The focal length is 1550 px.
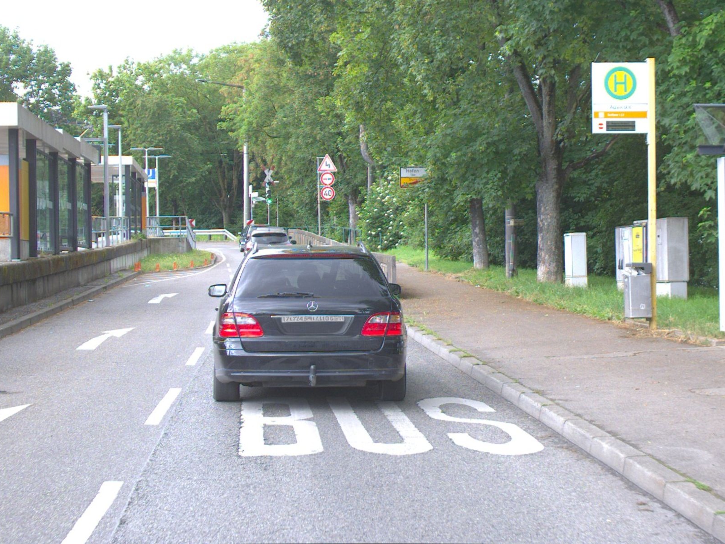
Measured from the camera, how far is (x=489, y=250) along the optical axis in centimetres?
4201

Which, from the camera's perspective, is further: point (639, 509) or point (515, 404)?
point (515, 404)

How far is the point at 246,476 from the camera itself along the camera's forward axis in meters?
10.1

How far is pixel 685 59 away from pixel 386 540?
49.9 ft

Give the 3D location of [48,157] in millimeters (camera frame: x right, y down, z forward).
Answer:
(-6294, -2277, 31062)

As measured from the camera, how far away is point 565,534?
329 inches

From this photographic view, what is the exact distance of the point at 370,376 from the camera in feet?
43.0

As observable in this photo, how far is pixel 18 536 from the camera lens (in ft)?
26.6

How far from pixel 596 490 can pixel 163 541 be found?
304 cm

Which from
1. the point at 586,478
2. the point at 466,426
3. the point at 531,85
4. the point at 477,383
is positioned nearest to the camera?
the point at 586,478

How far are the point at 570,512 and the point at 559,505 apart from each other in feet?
0.72

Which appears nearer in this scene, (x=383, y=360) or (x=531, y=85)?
(x=383, y=360)

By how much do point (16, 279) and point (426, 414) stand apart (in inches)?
529

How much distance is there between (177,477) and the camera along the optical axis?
33.3 ft

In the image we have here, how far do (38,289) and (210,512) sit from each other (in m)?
20.8

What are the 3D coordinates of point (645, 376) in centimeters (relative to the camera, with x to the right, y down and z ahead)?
(283, 103, 1555)

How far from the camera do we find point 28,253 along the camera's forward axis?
1126 inches

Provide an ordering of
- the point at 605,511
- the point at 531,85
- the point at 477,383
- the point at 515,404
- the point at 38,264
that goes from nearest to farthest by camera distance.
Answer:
1. the point at 605,511
2. the point at 515,404
3. the point at 477,383
4. the point at 38,264
5. the point at 531,85

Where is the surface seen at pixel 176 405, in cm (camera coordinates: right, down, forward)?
(-170, 122, 1417)

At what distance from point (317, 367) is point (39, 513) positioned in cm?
455

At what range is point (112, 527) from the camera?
8411 mm

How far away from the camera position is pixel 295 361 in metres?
13.0

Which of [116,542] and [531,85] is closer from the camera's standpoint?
[116,542]
